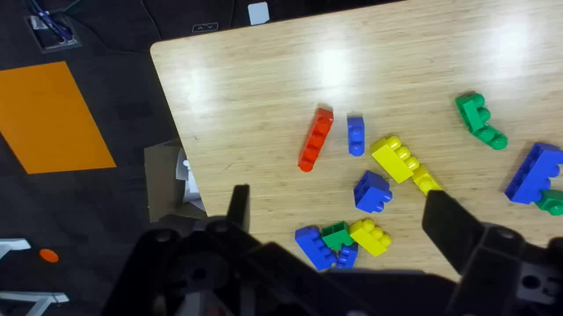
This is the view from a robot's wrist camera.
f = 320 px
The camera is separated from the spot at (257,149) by 73.5cm.
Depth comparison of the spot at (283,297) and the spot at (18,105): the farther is the spot at (18,105).
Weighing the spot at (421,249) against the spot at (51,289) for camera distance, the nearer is the spot at (421,249).
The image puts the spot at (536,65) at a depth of 57.0cm.
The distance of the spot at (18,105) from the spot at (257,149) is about 185.3cm.
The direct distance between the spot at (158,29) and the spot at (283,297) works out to 169.0cm.
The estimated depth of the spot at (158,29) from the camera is 152.7cm.
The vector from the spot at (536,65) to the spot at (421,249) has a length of 48.1cm.
